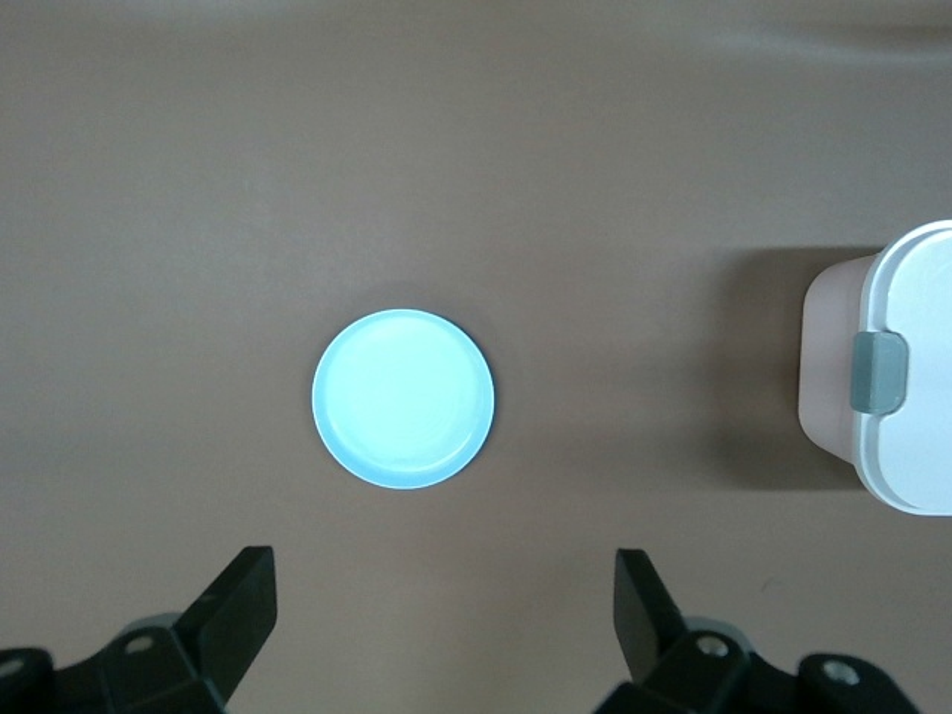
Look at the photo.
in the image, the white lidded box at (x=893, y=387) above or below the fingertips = above
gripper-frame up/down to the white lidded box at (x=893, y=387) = up: 18 mm
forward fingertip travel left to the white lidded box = 290 mm
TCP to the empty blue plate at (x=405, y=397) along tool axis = 437 mm
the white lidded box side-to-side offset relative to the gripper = right: 335 mm
